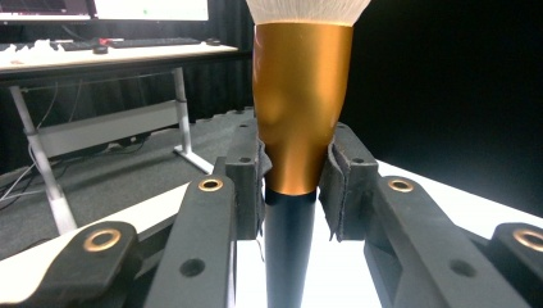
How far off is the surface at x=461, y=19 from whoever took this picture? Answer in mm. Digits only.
420
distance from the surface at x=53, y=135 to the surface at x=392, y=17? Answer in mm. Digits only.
1514
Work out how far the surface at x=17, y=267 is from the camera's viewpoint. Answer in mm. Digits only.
296
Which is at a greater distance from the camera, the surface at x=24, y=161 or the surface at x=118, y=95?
surface at x=118, y=95
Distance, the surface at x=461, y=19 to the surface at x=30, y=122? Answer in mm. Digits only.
1539
